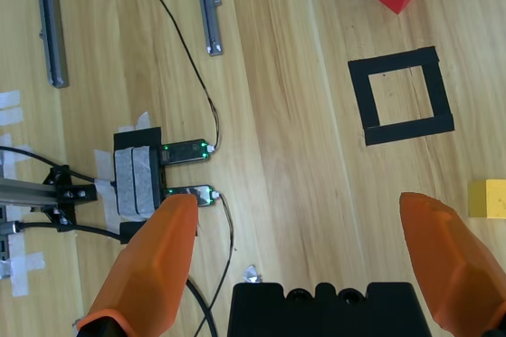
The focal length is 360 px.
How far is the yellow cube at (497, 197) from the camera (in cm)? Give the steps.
Real span ≈ 3.9 cm
Edges: (497, 179), (497, 218)
Span in the image = 218 - 179 = 39 px
Depth = focal length * real span / span in the image = 360 * 3.9 / 39 = 36.0 cm
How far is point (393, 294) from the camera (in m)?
0.080
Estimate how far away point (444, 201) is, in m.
0.392
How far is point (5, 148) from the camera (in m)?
0.414
